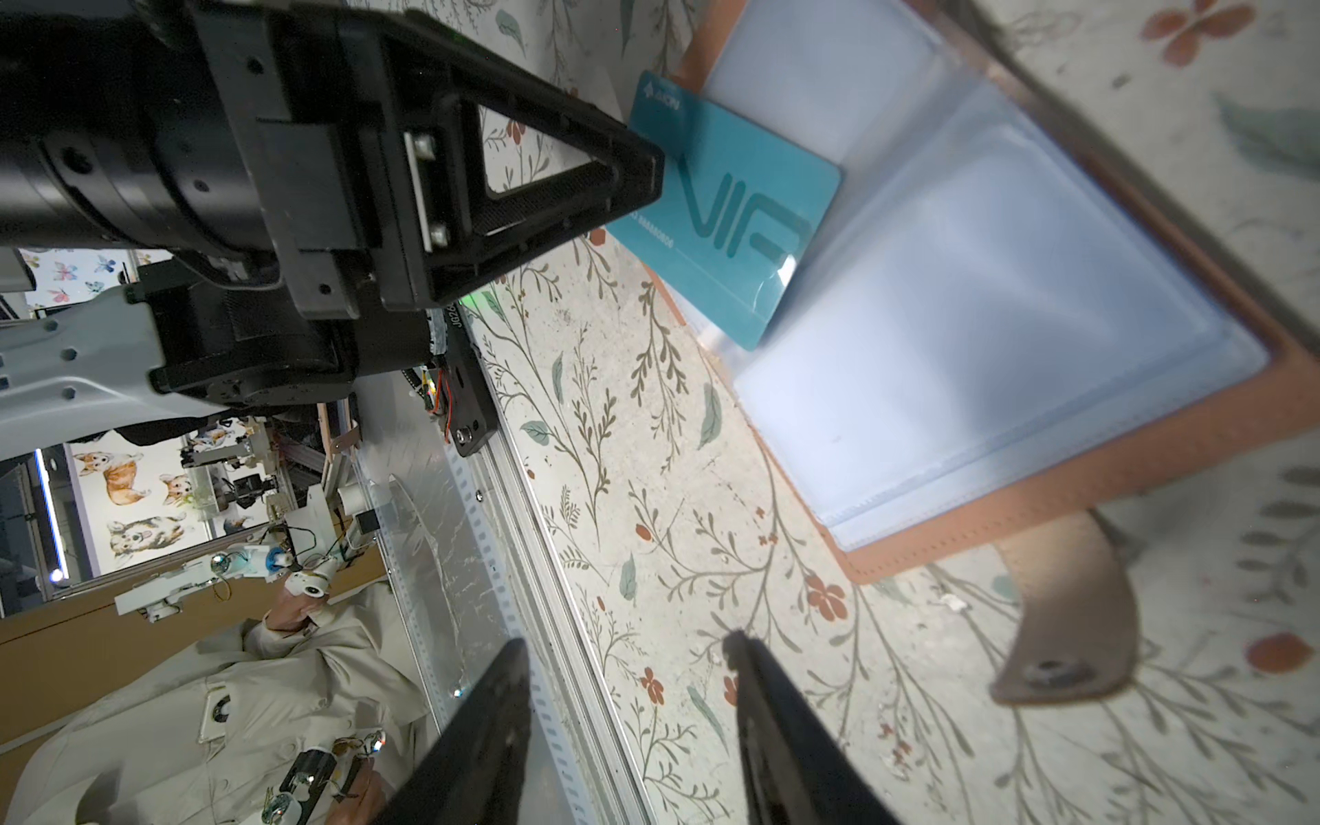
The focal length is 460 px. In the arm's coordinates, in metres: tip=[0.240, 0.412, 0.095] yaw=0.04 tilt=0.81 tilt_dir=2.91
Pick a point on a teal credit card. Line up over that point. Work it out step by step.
Teal credit card: at (737, 214)
Spot straight below the gripper: (826, 519)
Gap right in the picture ≈ -0.035 m
Gap up in the picture ≈ 0.089 m
Picture right, in the arm's axes = (cos(yaw), sin(yaw)) = (cos(0.04), sin(0.04)) = (0.999, 0.040)
Picture up, in the arm's axes = (-sin(yaw), cos(yaw)) = (-0.040, 0.999)
Move = gap right * picture right + gap up * picture up = -0.035 * (0.999, 0.040) + 0.089 * (-0.040, 0.999) = (-0.039, 0.088) m
New position = tip + move = (0.240, 0.412) + (-0.039, 0.088) = (0.201, 0.500) m
Distance to move = sqrt((-0.039)^2 + 0.088^2) = 0.096 m
Lined up to begin with (within 0.02 m)? 0.096 >= 0.02, so no
